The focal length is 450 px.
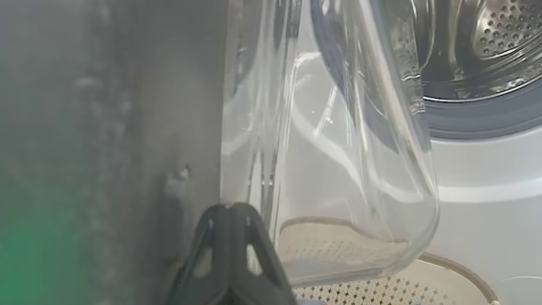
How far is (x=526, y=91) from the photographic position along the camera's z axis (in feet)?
1.634

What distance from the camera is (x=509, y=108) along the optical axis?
1.654 ft

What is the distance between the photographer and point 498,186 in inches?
21.55

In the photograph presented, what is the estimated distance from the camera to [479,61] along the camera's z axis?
1.749 feet

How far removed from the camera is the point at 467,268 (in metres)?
0.579

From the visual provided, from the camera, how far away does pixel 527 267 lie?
0.584 meters

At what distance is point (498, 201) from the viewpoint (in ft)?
1.781

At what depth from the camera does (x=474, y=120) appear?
517mm

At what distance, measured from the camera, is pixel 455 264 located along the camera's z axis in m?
0.589
